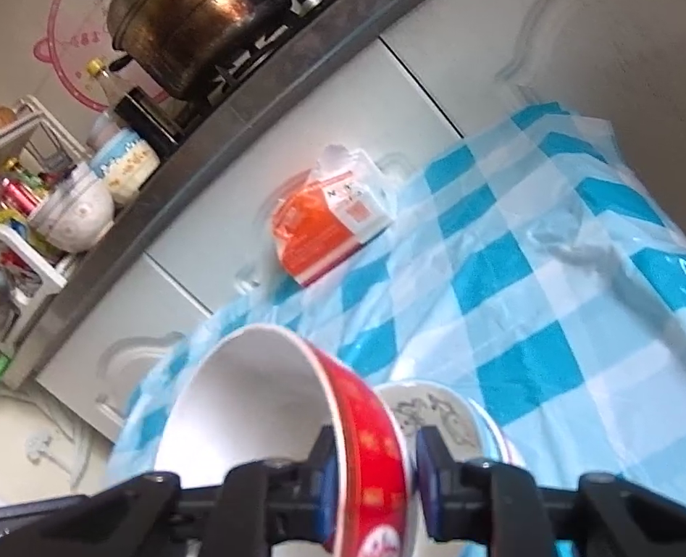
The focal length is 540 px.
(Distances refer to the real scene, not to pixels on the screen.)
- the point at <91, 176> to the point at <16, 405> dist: 45.0 cm.
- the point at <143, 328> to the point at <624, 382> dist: 65.2 cm.
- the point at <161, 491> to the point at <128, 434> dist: 57.9 cm.
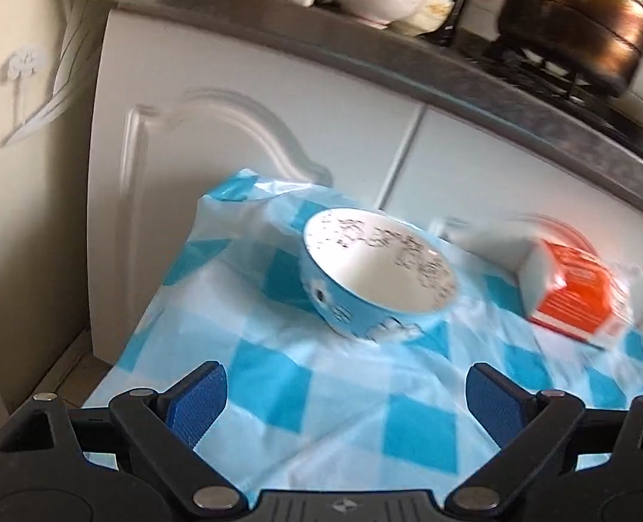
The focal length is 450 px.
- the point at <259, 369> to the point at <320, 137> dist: 27.2 cm.
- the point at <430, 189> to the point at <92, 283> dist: 51.5 cm.
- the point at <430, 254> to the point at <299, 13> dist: 25.3 cm.
